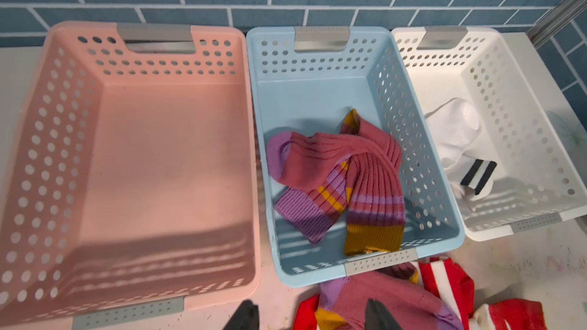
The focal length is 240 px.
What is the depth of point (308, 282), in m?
0.222
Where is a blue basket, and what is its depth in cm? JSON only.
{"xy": [309, 84], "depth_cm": 38.8}
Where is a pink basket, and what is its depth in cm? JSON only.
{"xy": [126, 223], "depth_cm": 28.4}
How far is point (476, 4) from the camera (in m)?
0.467
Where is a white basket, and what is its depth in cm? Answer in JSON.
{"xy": [459, 61], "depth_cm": 43.9}
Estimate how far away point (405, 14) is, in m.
0.448
